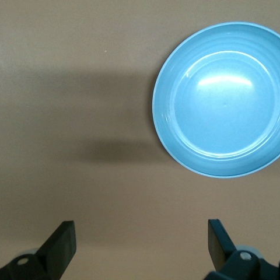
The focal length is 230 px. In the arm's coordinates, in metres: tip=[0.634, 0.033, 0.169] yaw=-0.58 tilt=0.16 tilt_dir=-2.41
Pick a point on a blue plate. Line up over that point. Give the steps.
Blue plate: pixel (167, 133)
Where the gripper would land: (153, 150)
Error right in the image ≈ 0.020 m
Error up in the image ≈ 0.029 m
Image right, in the arm's axes = (cos(yaw), sin(yaw)) = (cos(-0.58), sin(-0.58)) = (0.836, -0.548)
Image up, in the arm's axes = (-sin(yaw), cos(yaw)) = (0.548, 0.836)
Move = error right × image right + error up × image up = 0.020 × (0.836, -0.548) + 0.029 × (0.548, 0.836) = (0.033, 0.013) m
New position = tip + move = (0.634, 0.033) + (0.033, 0.013) = (0.667, 0.046) m
Length of the move = √(0.033² + 0.013²) = 0.035 m
Lined up before moving (within 0.02 m)? 0.035 ≥ 0.02, so no
